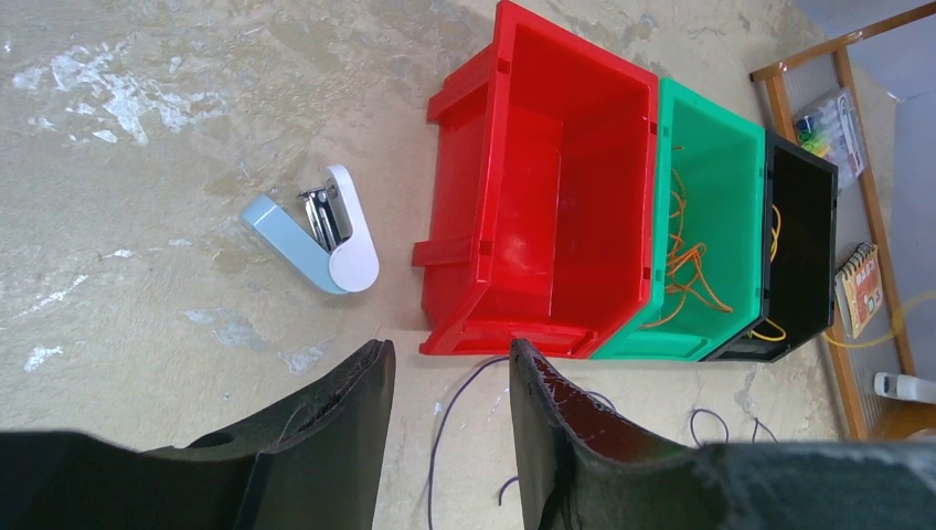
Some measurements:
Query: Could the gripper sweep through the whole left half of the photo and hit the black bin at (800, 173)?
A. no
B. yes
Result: A
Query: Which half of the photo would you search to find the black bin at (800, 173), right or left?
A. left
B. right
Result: B
